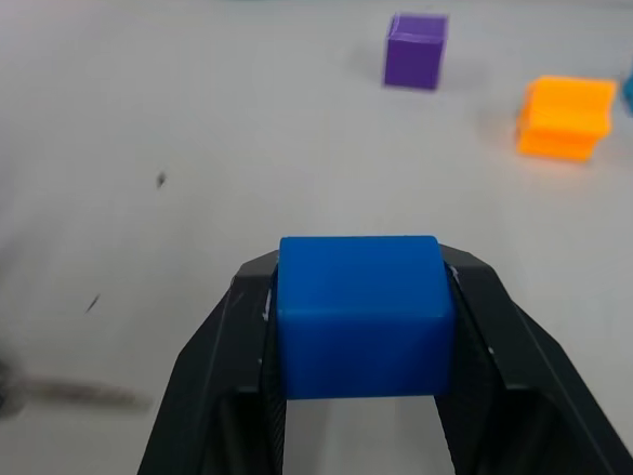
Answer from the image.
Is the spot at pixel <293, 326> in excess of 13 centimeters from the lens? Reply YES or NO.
NO.
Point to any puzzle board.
No puzzle board in view, so I can't say.
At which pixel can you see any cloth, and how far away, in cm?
No cloth in view, so I can't say.
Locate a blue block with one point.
<358, 315>
